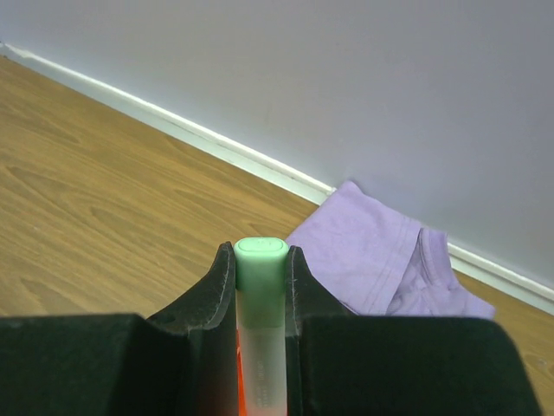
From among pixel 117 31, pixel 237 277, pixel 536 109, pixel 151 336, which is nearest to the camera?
pixel 151 336

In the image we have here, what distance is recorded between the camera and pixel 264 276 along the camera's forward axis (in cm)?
11.1

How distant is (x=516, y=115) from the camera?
28.1cm

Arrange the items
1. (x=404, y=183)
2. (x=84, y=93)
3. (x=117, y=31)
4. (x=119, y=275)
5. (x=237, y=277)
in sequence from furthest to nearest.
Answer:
(x=84, y=93) > (x=117, y=31) > (x=404, y=183) > (x=119, y=275) > (x=237, y=277)

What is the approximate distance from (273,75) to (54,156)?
285mm

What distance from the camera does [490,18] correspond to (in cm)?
24.4

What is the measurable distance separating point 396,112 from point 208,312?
1.004 feet

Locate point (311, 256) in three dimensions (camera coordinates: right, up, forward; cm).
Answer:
(3.1, -4.6, 33.0)

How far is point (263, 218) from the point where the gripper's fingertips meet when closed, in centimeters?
24.3

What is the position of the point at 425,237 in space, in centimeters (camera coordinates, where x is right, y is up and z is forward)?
(15.1, -2.8, 35.1)

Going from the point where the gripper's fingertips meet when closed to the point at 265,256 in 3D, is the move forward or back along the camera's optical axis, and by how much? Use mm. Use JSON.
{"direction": "back", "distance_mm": 26}

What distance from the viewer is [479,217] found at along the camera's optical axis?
0.367 metres

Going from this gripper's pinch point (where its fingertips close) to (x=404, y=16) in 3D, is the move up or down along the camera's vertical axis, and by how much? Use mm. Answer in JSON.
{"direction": "up", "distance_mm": 174}

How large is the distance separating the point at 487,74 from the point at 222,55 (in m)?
0.262

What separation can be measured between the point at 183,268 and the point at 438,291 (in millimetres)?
256

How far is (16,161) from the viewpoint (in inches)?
15.76

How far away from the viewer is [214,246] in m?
0.362

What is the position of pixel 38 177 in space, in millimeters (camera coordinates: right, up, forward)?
(-280, 38, 390)

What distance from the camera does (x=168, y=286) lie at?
0.331 m

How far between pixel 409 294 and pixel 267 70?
27.2cm

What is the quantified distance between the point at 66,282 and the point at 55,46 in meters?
0.385

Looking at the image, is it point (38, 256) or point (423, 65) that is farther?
point (38, 256)

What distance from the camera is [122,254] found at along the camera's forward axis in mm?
345

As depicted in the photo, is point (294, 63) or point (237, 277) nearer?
point (237, 277)

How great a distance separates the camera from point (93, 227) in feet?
1.180

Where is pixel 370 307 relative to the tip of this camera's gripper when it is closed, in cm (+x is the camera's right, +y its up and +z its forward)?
(8.3, -6.3, 14.0)

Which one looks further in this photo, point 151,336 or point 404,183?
point 404,183
